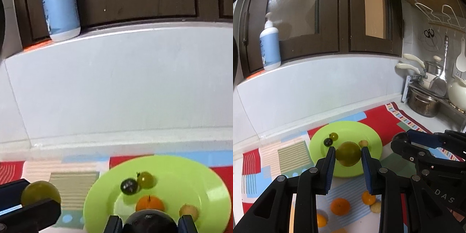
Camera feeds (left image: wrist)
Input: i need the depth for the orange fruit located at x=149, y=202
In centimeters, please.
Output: 27.4 cm
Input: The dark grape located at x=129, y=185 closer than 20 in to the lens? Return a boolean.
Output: True
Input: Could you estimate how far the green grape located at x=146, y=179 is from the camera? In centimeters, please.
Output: 33.8 cm
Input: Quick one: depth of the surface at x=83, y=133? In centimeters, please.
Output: 44.0 cm
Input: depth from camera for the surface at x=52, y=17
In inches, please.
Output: 14.0 in
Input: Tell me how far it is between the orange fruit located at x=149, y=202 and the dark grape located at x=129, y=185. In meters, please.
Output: 0.062 m
